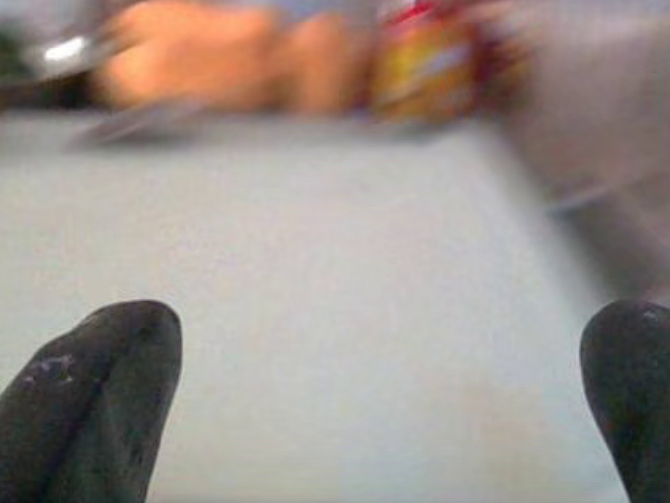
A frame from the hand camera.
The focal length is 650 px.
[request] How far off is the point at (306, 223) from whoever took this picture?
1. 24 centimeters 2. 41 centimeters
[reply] 1.
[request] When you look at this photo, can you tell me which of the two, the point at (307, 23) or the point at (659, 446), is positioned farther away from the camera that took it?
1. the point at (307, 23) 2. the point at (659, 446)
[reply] 1.
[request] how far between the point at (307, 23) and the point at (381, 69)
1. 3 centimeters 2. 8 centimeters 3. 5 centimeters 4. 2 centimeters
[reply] 3.
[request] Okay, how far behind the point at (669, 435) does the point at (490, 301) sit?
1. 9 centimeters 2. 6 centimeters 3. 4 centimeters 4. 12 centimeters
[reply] 4.
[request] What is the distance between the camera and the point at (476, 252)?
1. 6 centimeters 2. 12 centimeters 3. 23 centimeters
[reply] 3.
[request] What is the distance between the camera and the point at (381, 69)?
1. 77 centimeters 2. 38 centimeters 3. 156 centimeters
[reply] 2.
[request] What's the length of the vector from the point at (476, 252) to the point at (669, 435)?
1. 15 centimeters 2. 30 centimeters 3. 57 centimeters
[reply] 1.
